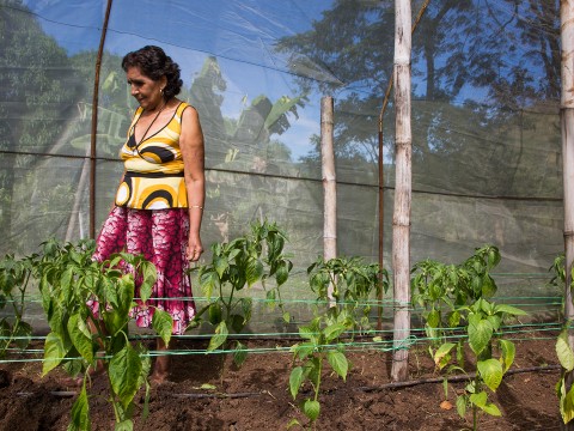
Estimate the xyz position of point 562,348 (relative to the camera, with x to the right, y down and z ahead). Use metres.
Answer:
(1.05, 0.51, 2.16)

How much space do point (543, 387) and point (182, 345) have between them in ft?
7.01

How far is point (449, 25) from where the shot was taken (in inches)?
181

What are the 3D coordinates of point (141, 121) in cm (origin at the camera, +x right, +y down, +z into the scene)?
(-75, -49, 297)

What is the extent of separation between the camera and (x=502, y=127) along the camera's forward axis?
474 cm

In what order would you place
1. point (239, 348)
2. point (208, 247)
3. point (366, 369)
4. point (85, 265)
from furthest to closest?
point (208, 247), point (366, 369), point (239, 348), point (85, 265)

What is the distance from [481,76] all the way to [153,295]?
329 centimetres

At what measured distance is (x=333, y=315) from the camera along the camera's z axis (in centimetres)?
330

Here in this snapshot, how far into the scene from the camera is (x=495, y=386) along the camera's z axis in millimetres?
1994

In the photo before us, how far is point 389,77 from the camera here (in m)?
4.55

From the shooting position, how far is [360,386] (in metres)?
2.96

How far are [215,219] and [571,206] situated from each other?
2462mm

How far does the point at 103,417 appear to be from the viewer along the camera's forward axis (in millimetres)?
2516

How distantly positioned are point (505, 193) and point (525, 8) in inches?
58.7

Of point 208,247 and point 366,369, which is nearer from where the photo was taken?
point 366,369

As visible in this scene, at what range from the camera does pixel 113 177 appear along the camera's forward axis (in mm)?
3931

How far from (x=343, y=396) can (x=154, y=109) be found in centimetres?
173

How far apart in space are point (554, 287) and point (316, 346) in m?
3.49

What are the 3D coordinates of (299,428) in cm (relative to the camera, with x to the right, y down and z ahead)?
(6, 94, 252)

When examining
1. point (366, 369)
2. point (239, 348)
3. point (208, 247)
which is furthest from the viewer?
point (208, 247)

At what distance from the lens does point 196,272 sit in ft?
13.3

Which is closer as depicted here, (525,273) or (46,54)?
(46,54)

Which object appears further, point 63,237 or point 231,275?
point 63,237
